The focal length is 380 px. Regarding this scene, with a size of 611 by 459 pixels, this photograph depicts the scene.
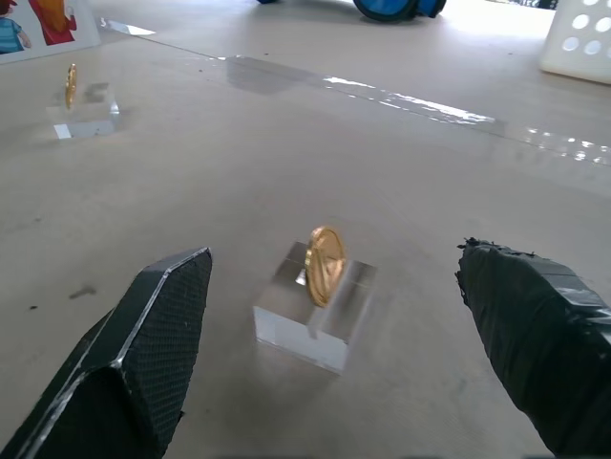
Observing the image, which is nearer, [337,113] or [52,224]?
[52,224]

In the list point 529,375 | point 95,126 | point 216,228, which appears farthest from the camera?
point 95,126

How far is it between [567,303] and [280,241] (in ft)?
0.355

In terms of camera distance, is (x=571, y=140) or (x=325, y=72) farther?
(x=325, y=72)

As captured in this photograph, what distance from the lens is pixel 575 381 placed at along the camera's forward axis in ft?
0.200

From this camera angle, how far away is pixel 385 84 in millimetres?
289

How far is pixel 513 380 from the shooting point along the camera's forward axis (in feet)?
0.246

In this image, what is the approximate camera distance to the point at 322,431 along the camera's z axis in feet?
0.333

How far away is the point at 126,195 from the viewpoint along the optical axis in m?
0.180

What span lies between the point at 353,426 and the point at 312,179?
0.396ft

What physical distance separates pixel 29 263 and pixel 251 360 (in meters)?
0.099

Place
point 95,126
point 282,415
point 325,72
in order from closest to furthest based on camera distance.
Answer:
point 282,415, point 95,126, point 325,72

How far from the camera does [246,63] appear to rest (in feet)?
1.060

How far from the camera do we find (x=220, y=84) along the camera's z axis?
287 millimetres

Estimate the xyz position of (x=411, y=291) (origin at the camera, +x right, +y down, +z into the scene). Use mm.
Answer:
(41, 23, 139)

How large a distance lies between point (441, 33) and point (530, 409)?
1.422 ft

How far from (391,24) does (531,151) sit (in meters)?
0.292

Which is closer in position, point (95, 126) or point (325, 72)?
point (95, 126)

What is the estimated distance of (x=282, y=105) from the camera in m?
0.258

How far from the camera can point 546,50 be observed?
0.306 metres

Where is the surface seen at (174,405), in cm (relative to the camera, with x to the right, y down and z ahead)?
(-2.5, 3.4, 7.3)

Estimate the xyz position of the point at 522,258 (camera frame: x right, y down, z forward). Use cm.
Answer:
(4.7, 0.6, 7.9)

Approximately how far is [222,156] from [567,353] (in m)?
0.180
